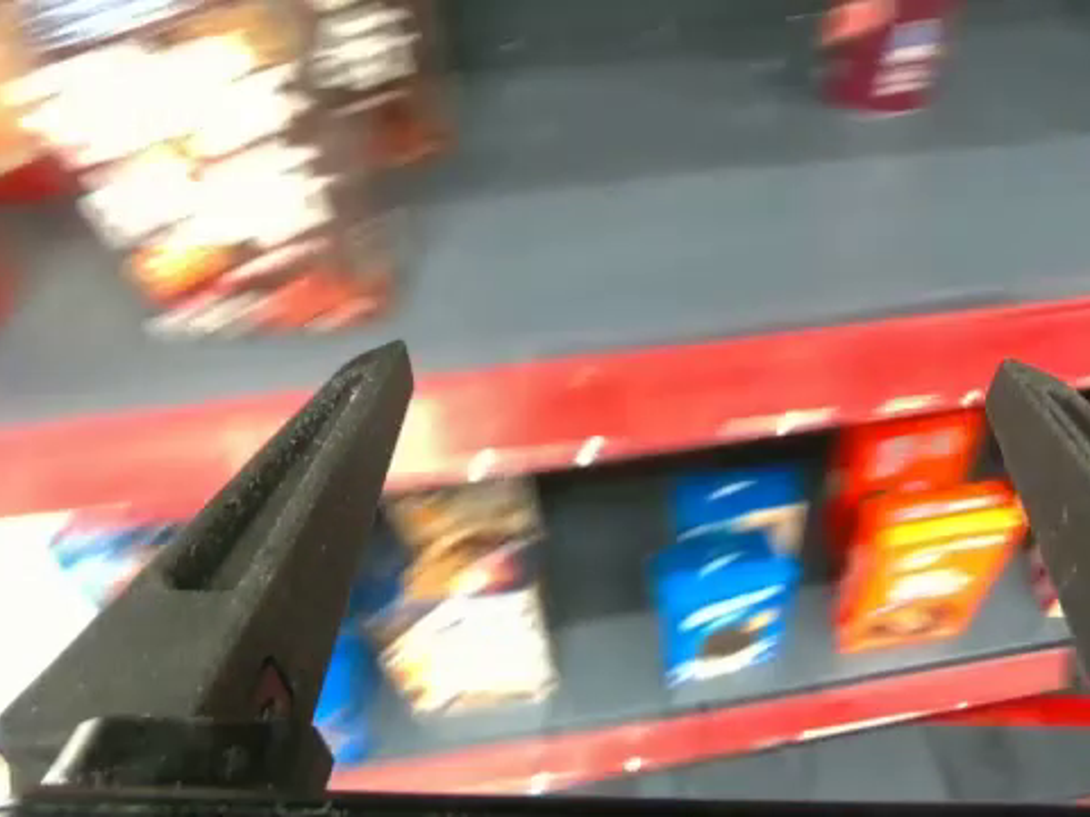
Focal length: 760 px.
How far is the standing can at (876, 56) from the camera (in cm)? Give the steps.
Real span ≈ 6.2 cm
Endpoints: (823, 56), (941, 56)
Span in pixels = 941 − 823 = 118 px
Depth = focal length × real span ÷ span in pixels = 760 × 6.2 ÷ 118 = 39.9 cm
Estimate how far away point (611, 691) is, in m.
0.599
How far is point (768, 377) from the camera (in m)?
0.297
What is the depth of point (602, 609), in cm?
64.3
